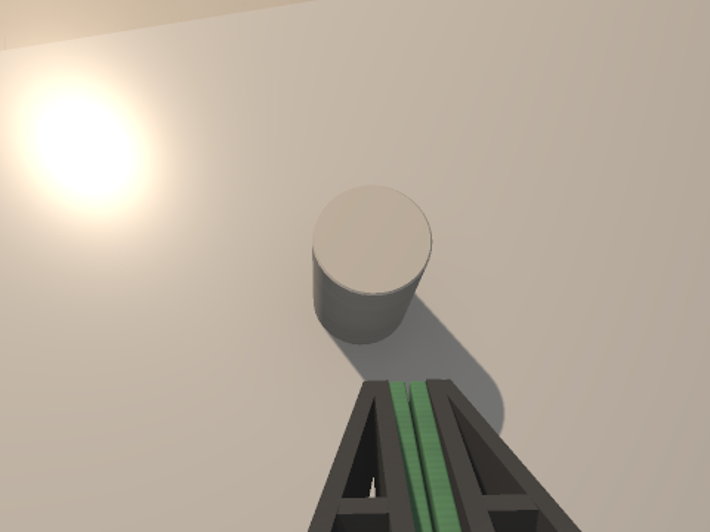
Is the spot at x=250, y=348 leftward or rightward of the gripper?
Pretty sure it's left.

State the lateral offset of the spot at x=82, y=6 with respect to the gripper tips.
12.5cm to the left, roughly.

On which side, left or right, of the fingers is the spot at x=42, y=302?
left

Please find the distance between the cylinder at x=367, y=262 and the gripper's fingertips.
9.7cm in a straight line.

Give me the range from the camera to the spot at x=82, y=6.
Somewhere near 29.6cm.

